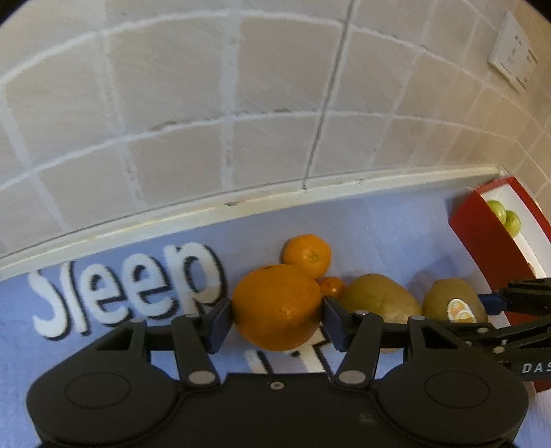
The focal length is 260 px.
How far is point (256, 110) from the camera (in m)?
0.161
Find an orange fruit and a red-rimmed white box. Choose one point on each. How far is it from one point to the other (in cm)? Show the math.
Orange fruit: pixel (276, 302), depth ≈ 13.2 cm
Red-rimmed white box: pixel (492, 240), depth ≈ 23.0 cm
Difference across the image ≈ 26.7 cm
Depth difference = 23.0 - 13.2 = 9.8 cm
Total distance = √(difference across the image² + depth difference²) = √(26.7² + 9.8²) = 28.4 cm
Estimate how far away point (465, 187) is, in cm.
33.4
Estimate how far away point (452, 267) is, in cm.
25.0
